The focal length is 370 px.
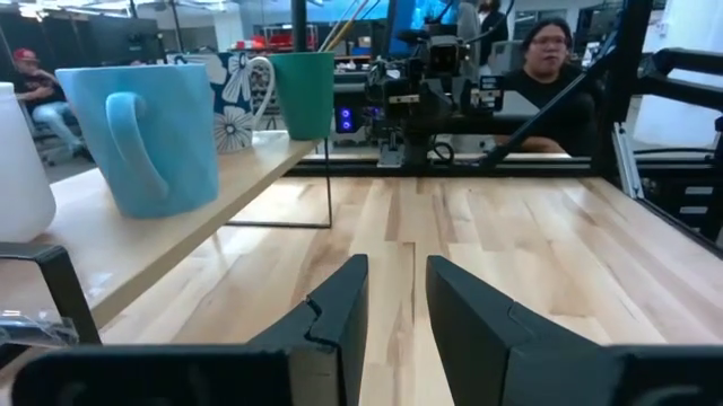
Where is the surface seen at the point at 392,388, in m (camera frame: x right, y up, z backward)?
(0.022, -0.145, -0.290)

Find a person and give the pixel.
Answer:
(547, 78)

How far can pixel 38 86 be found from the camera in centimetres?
292.0

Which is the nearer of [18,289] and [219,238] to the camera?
[18,289]

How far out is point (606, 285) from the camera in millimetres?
387

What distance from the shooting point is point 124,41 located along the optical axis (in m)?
3.086

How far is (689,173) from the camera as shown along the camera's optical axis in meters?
0.674

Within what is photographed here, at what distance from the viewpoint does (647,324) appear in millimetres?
334

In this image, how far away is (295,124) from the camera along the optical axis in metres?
0.457

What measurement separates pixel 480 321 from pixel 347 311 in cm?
2.5

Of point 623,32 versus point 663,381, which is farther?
point 623,32

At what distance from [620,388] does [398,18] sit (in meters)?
0.862

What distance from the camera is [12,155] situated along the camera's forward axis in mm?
203

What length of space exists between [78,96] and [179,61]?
6.88 inches

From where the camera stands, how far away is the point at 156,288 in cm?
42.2

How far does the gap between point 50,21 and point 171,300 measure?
3.638m

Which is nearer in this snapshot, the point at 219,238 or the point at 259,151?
the point at 259,151

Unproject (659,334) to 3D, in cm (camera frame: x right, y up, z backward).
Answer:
(26.2, -11.4, -32.2)
